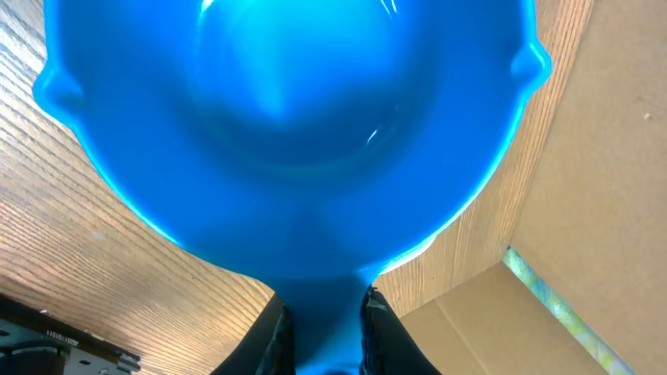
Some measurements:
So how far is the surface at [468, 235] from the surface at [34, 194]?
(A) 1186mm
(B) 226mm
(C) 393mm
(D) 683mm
(D)
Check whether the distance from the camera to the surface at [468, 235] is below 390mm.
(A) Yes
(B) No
(B)
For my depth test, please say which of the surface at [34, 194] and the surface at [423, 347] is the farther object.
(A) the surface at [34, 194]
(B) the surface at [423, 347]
(B)
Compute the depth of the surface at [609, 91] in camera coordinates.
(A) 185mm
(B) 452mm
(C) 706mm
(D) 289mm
(B)
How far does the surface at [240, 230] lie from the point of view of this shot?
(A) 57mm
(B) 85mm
(B)
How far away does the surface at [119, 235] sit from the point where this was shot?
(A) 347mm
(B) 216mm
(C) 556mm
(A)
